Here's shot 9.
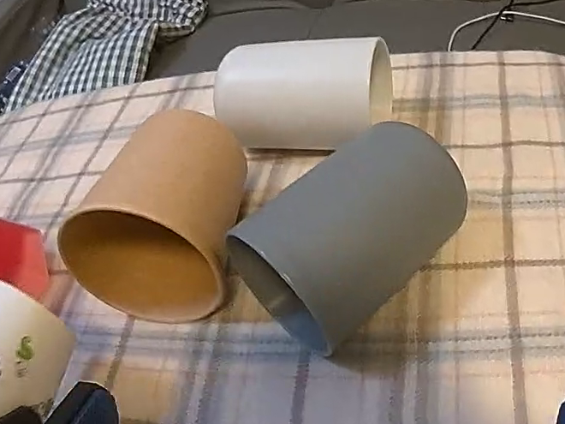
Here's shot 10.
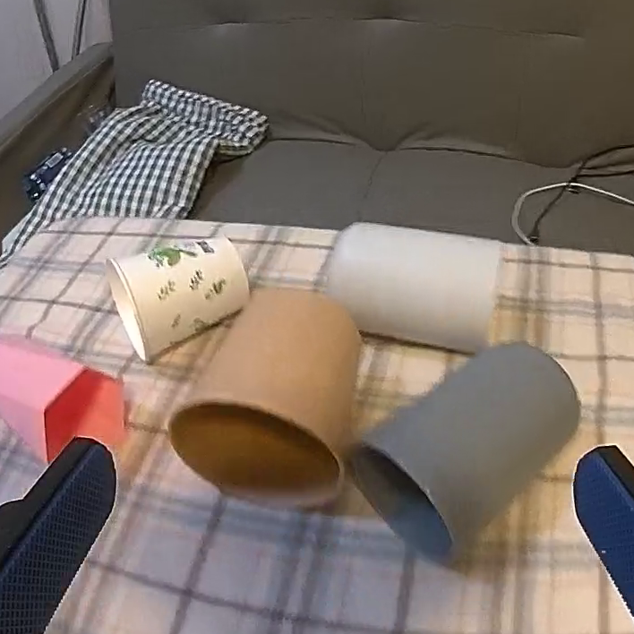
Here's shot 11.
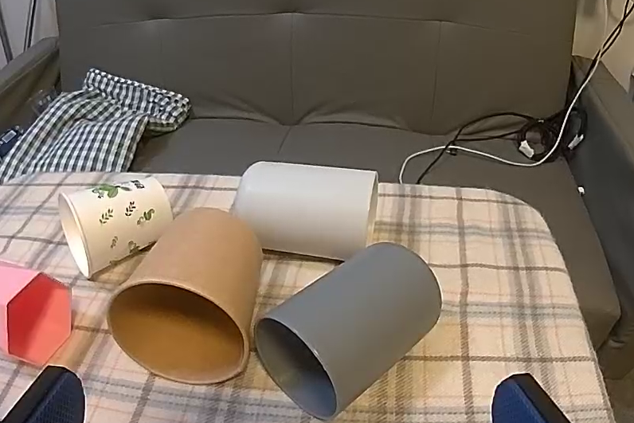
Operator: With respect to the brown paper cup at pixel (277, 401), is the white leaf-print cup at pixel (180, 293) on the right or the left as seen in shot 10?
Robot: left
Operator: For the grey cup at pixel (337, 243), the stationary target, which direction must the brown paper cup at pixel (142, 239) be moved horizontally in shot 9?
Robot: right
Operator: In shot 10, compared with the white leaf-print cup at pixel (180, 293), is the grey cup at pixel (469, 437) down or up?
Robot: down
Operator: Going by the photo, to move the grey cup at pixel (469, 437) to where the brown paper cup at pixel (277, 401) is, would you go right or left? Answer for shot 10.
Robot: left
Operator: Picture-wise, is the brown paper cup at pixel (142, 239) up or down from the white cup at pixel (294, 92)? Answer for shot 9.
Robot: down
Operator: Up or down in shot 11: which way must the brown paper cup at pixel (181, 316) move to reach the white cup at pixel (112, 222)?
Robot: up
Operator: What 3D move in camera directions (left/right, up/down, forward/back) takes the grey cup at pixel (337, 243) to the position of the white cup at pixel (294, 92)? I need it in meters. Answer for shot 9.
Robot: left by 0.025 m, up by 0.085 m, forward by 0.082 m
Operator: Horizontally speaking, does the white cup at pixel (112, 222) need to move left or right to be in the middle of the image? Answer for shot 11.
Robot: right
